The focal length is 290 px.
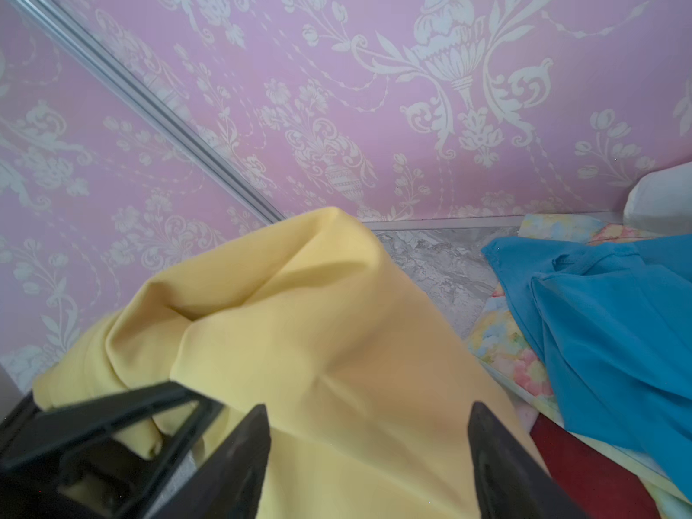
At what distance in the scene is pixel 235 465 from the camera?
7.8 centimetres

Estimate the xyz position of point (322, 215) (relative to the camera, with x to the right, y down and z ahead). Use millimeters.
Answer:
(-12, -22, 158)

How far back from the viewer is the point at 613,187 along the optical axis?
1.165 feet

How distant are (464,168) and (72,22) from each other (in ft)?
2.329

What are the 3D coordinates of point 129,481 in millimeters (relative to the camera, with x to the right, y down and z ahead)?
(-102, 98, 147)

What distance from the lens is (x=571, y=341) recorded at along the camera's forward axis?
0.789ft

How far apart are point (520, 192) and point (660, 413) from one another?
0.313 meters

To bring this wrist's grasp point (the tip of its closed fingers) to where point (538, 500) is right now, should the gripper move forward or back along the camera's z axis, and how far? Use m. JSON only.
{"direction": "back", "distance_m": 0.040}

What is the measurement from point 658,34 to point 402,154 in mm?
297

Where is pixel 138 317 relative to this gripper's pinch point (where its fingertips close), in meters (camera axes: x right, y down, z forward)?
(-0.099, -0.024, 0.044)

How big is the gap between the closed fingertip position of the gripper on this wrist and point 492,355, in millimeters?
272

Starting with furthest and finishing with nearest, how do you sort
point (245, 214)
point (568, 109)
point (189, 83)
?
point (245, 214) > point (189, 83) > point (568, 109)

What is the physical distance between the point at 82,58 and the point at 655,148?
88.4 centimetres

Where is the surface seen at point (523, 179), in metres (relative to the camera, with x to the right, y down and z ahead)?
(0.260, -0.110, 0.406)

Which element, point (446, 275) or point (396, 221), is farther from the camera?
point (396, 221)

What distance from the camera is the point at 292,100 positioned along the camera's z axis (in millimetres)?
471

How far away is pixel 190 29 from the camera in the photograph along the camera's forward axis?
441mm

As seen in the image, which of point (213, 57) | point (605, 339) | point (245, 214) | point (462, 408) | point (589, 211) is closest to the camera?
point (462, 408)

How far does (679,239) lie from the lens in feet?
0.787

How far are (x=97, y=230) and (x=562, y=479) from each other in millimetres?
780

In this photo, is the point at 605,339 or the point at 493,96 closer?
the point at 605,339

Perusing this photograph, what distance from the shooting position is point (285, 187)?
715mm

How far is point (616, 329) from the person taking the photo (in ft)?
0.693

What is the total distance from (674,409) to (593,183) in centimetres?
28.1

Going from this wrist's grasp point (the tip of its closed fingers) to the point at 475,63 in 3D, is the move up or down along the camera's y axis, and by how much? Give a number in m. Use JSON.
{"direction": "up", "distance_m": 0.252}

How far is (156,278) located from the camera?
0.142 m

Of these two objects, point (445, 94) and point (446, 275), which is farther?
point (446, 275)
